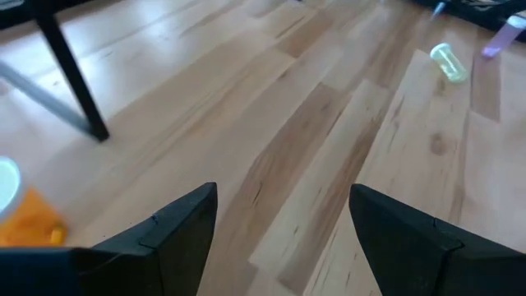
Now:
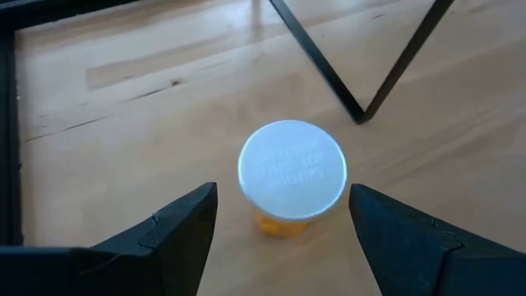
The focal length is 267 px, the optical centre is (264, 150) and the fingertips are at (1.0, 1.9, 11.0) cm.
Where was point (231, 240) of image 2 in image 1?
out of view
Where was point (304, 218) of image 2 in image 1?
out of view
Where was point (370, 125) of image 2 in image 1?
[111, 141]
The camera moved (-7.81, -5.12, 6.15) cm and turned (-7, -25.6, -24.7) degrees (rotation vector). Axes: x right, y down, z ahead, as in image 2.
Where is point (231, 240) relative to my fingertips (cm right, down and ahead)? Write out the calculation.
Same point in image 1: out of view, so can't triangulate
Depth by eye ≈ 15.6 cm
Right of the camera = (x - centre x) · depth / focal length = (231 - 264) · 15.6 / 267 = -1.9 cm
Down from the camera = (y - centre y) · depth / focal length = (240 - 150) · 15.6 / 267 = 5.3 cm
From the fingertips = (right, down, depth) - fingertips = (-1.9, 5.3, 15.6) - (1.0, 1.9, 11.0) = (-2.9, 3.4, 4.6) cm
Would the fingertips close on that exact spot? no
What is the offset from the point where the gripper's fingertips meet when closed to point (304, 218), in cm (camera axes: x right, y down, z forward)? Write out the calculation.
Same point in image 1: out of view, so can't triangulate
Depth by eye ≈ 10.1 cm
Right of the camera = (x - centre x) · depth / focal length = (304 - 264) · 10.1 / 267 = 1.5 cm
Down from the camera = (y - centre y) · depth / focal length = (218 - 150) · 10.1 / 267 = 2.6 cm
From the fingertips = (right, down, depth) - fingertips = (1.5, 2.6, 10.1) - (1.0, 1.9, 11.0) = (0.5, 0.7, -0.9) cm
Would the fingertips close on that exact spot? yes
